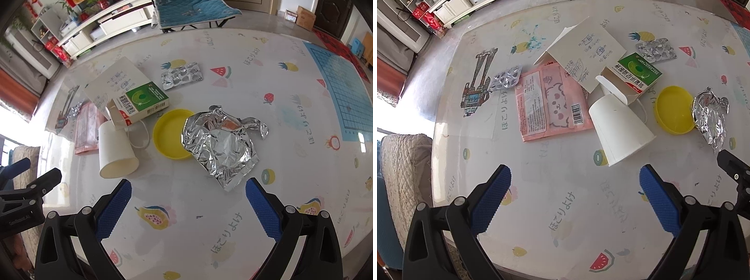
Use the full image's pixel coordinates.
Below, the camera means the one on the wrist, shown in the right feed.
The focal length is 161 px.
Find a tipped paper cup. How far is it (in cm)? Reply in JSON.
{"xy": [618, 128], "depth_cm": 18.6}
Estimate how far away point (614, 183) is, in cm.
21.9
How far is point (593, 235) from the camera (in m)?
0.205
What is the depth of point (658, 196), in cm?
7.6
